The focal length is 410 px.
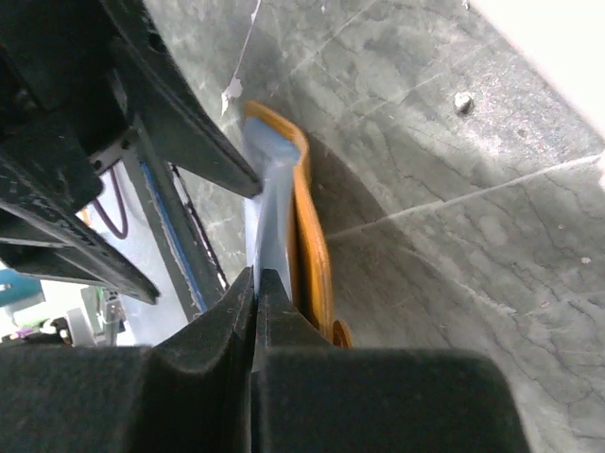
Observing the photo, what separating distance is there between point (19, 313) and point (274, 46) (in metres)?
2.820

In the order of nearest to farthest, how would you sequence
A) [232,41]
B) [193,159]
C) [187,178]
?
[193,159]
[232,41]
[187,178]

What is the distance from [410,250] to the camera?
0.523 ft

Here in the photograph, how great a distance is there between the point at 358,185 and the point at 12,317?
9.421 feet

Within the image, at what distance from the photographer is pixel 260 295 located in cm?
11.1

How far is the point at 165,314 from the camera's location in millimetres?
482

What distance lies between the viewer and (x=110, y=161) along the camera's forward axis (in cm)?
21.4

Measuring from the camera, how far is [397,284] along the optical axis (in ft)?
0.555

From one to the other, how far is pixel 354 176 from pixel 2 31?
151 mm

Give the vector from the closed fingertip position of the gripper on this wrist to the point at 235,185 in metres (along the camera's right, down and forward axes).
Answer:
(-0.017, -0.038, 0.046)

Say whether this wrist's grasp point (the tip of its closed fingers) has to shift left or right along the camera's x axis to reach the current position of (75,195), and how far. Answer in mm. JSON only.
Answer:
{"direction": "left", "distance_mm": 97}

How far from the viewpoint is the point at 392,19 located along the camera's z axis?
14.2 centimetres

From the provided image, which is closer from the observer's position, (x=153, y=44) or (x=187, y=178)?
(x=153, y=44)

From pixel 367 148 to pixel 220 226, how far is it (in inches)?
6.44

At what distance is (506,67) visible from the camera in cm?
11.7

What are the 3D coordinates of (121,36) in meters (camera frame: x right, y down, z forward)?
(-0.078, -0.082, 0.171)

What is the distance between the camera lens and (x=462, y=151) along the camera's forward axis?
0.133 metres

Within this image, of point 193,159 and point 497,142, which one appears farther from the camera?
point 193,159

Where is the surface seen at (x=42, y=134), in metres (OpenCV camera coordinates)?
(-0.116, -0.041, 0.175)

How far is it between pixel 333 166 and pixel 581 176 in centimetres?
9.7

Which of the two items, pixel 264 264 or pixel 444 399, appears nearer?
pixel 444 399

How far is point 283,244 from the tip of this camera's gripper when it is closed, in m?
0.017

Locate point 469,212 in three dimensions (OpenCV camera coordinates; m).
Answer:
(0.054, -0.004, 0.136)

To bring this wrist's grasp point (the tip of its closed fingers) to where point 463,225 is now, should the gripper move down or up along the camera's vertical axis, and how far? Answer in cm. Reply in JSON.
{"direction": "up", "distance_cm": 1.8}

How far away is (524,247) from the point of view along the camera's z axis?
12.4cm

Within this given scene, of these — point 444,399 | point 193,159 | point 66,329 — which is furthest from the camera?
point 66,329
